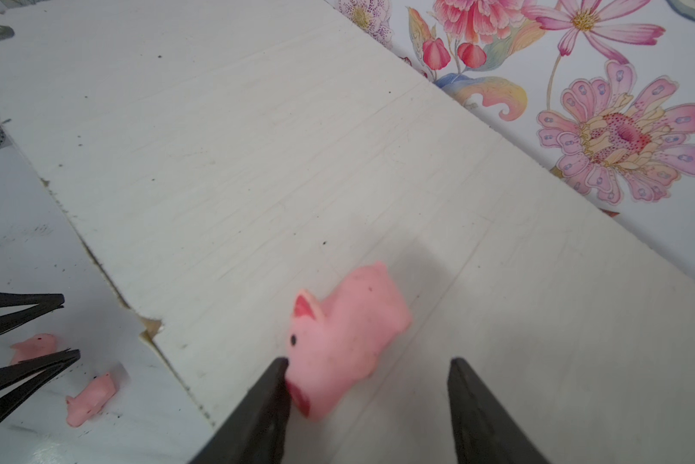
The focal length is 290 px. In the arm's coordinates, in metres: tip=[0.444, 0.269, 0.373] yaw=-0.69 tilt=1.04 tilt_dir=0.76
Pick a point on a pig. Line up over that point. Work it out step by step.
Pig: pixel (344, 337)
Where the gripper would land: (364, 374)
Offset right in the picture ≈ -0.010 m
Offset up in the picture ≈ 0.007 m
Picture right, in the arm's axes = (cos(yaw), sin(yaw)) = (cos(-0.69), sin(-0.69)) = (0.771, -0.637)
Picture up, in the arm's axes = (-sin(yaw), cos(yaw)) = (0.637, 0.771)
Move = offset right × picture right + offset up × picture up = -0.010 × (0.771, -0.637) + 0.007 × (0.637, 0.771) = (-0.003, 0.012) m
Goal = tip + move = (0.444, 0.269) + (-0.003, 0.012) = (0.441, 0.281) m
Length of the move = √((-0.003)² + 0.012²) = 0.012 m
Lined up already (within 0.02 m)? 0.012 < 0.02, so yes
